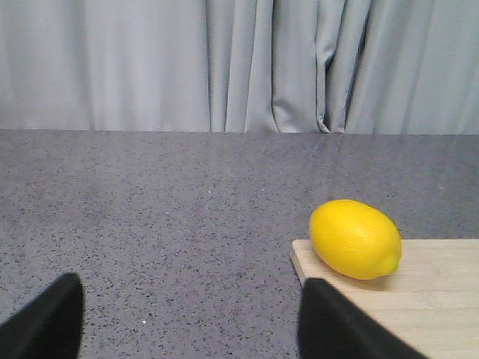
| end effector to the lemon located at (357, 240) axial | 24.0 centimeters |
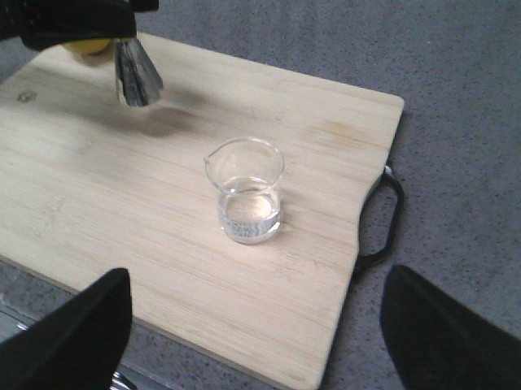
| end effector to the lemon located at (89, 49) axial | 33.9 centimeters |
